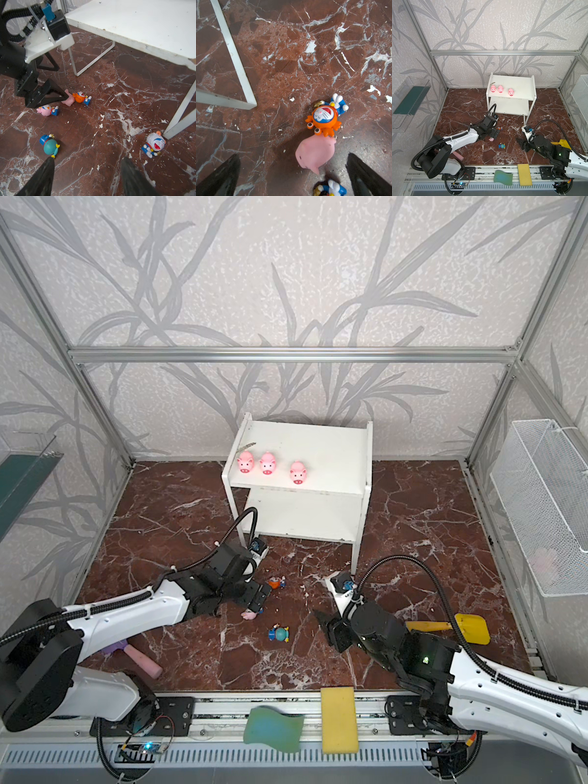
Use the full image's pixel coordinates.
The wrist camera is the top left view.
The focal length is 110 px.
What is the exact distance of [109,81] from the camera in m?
0.345

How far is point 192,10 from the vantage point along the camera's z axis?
0.661 feet

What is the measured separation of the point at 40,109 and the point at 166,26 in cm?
29.5

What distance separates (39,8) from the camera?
152 mm

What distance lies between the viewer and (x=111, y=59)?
40.5 cm

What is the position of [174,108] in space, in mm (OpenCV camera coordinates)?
(182, 24, 287)

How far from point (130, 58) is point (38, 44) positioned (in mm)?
310

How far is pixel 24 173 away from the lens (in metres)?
0.213

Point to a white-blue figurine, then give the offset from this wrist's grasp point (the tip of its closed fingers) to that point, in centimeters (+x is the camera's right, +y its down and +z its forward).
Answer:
(154, 143), offset (11.5, 2.9, 12.5)

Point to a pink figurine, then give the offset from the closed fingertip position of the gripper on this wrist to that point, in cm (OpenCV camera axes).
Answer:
(47, 110), offset (-11.7, -2.2, 17.3)

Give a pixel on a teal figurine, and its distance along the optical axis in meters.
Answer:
(50,146), 0.219 meters

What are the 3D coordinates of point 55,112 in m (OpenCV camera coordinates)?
(-0.111, 0.035, 0.273)

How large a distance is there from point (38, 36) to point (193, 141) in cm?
34.8

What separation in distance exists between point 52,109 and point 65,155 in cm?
10.9

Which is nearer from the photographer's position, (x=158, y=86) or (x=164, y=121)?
(x=164, y=121)

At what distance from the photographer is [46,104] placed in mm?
219

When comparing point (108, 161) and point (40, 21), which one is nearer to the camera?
point (40, 21)

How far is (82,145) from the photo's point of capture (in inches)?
9.55

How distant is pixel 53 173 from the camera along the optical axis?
0.087 meters

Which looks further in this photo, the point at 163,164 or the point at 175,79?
the point at 175,79
